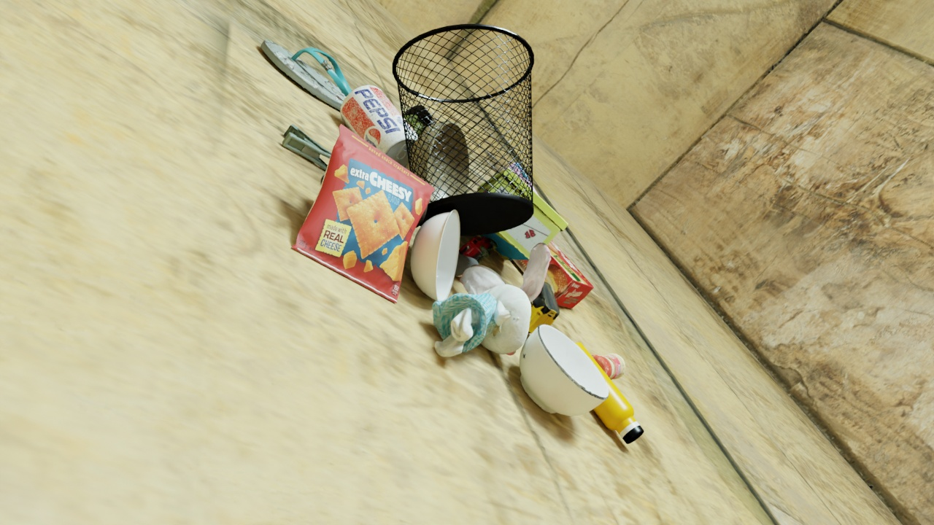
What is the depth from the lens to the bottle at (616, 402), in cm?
88.7
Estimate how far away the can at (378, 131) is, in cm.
103.3
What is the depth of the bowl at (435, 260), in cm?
77.5
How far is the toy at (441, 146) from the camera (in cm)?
121.2
